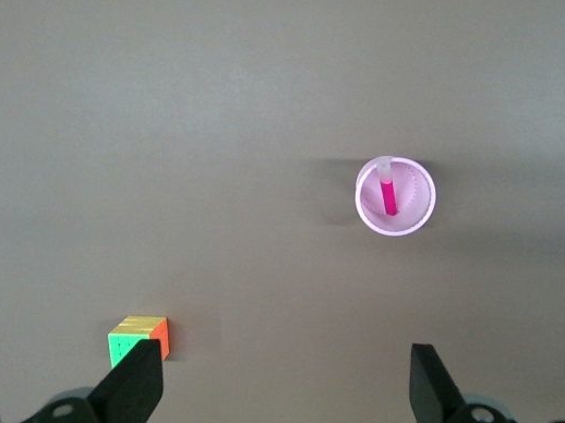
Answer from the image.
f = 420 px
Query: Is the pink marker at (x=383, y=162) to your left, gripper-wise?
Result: no
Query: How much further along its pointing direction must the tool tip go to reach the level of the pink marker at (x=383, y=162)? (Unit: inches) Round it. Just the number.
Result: 12
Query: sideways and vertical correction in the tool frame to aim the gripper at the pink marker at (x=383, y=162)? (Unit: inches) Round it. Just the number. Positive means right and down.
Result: [3, -3]
